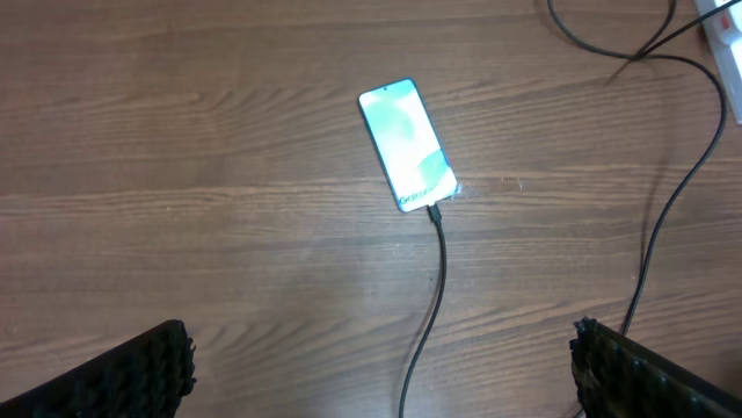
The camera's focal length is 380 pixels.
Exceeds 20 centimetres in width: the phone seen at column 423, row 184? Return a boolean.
False
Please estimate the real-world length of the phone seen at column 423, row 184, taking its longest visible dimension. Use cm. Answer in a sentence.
The longest visible dimension of the phone seen at column 423, row 184 is 15.7 centimetres.
